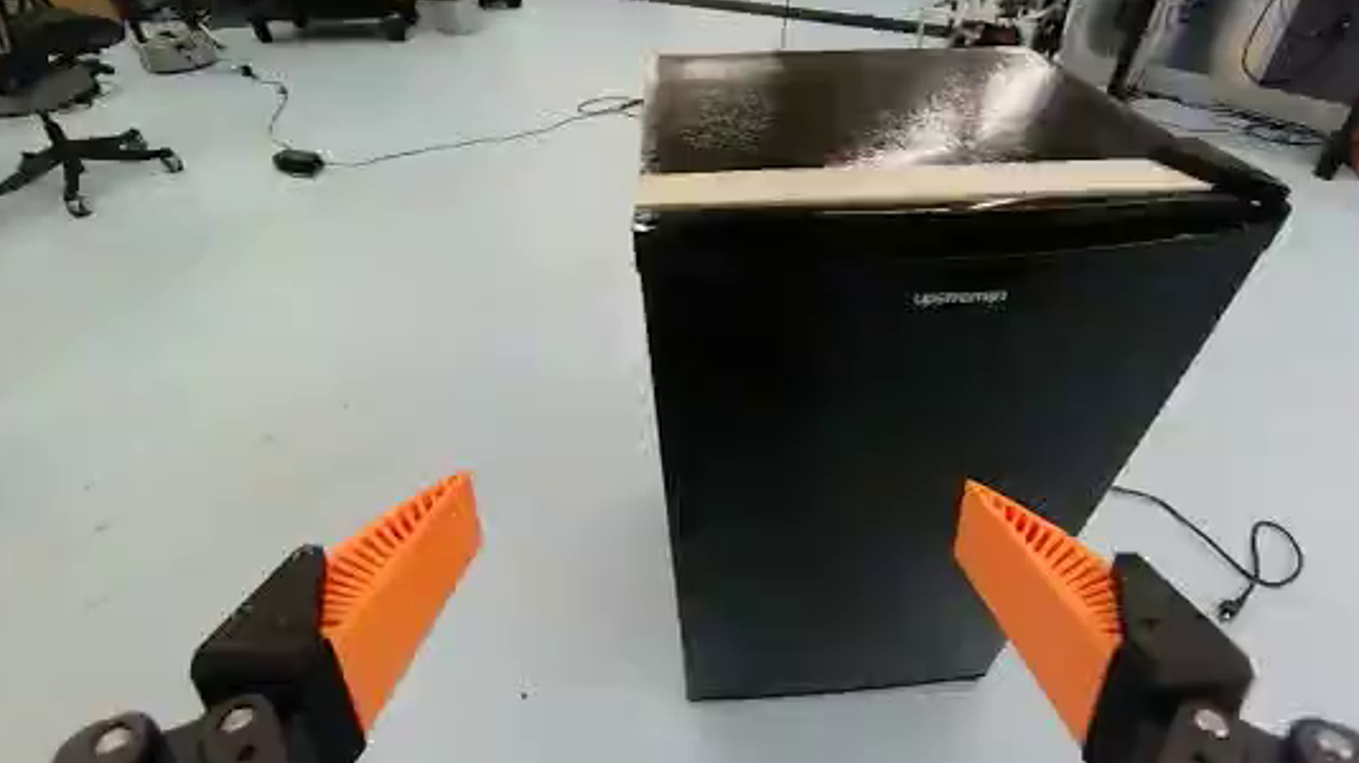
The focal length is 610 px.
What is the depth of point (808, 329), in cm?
46.5
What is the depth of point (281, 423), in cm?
134.6
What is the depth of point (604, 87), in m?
3.27
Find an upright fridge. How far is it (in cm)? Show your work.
Location: (917, 423)
Edge pixels: (651, 378), (1191, 362)
Size in pixels = sqrt((1191 - 651)^2 + (378 - 362)^2) = 540 px
Real size: about 46.0 cm
Depth = focal length * real size / size in pixels = 610 * 46.0 / 540 = 52.0 cm
